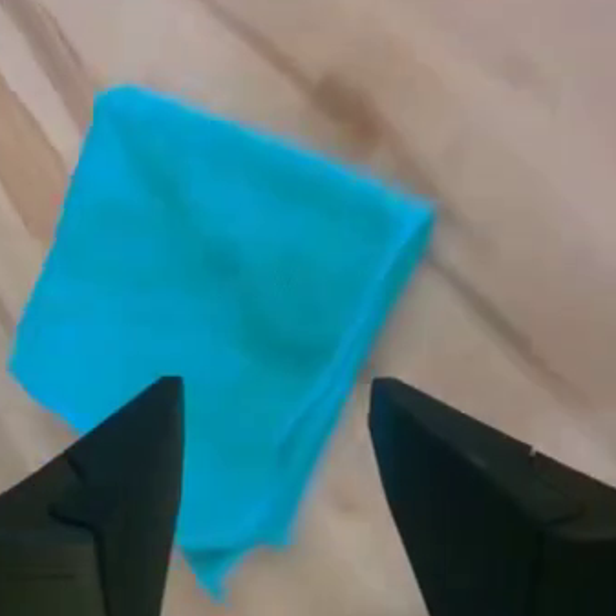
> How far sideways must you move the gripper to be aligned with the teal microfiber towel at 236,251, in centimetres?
1.1 left
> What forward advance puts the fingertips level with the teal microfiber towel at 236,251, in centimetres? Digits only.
11.4
